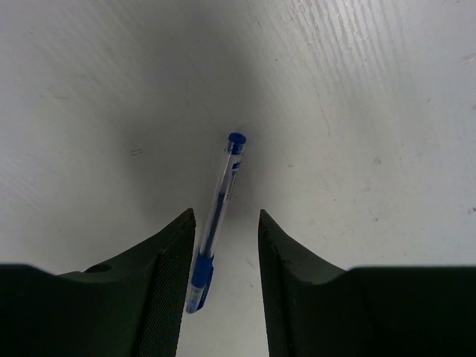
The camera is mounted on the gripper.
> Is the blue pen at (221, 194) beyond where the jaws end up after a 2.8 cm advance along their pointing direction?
no
